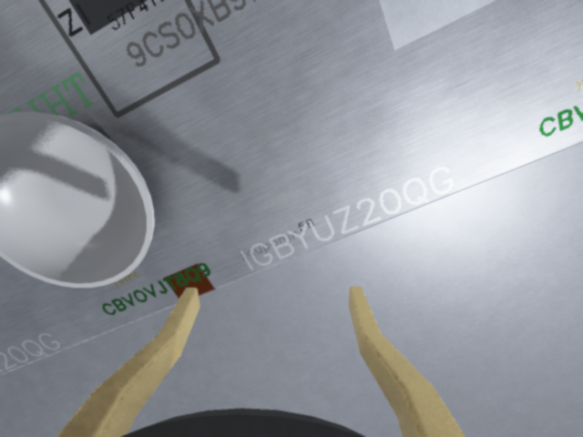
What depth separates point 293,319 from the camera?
996 millimetres

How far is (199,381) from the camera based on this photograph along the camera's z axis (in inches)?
43.65

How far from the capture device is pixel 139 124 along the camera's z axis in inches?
6.93

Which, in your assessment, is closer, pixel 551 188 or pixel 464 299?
pixel 551 188

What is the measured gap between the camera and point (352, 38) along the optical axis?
6.25 inches

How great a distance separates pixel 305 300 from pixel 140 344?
1.787 feet

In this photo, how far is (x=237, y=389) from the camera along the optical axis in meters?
1.12

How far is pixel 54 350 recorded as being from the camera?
9.54 inches

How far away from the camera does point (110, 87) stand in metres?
0.17

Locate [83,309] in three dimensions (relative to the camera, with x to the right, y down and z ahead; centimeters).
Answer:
(-14.2, 6.2, 22.7)

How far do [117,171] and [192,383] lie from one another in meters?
1.12

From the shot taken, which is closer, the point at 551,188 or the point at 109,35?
the point at 109,35

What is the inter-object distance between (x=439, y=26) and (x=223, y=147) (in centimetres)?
12.1

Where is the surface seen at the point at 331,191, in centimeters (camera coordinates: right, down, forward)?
(2.3, -1.5, 19.0)

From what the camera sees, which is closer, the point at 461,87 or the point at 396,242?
the point at 461,87

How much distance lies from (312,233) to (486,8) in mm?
140

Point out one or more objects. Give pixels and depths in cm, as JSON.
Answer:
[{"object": "bowl", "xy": [69, 202], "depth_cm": 19.1}]

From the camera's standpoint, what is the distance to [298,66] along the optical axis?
6.45 inches
